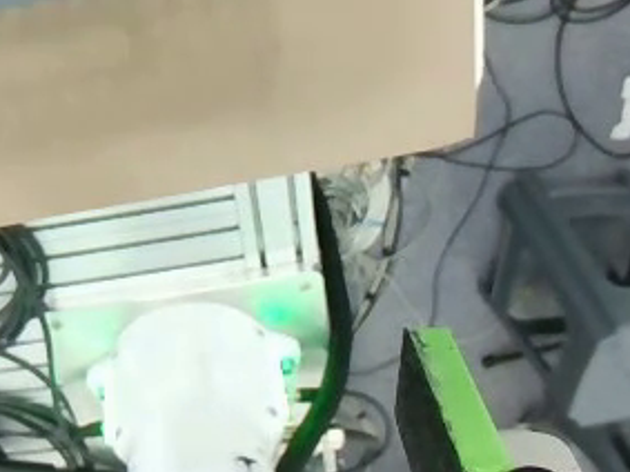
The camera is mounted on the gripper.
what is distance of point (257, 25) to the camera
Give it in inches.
Maybe 15.1 in.
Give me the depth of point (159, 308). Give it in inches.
26.2 in or so.
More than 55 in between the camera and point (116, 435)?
No
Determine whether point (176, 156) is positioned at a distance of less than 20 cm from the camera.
No
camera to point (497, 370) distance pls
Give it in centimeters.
Estimated at 196.7 cm.
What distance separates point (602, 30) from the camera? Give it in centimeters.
Somewhere near 143.7 cm.
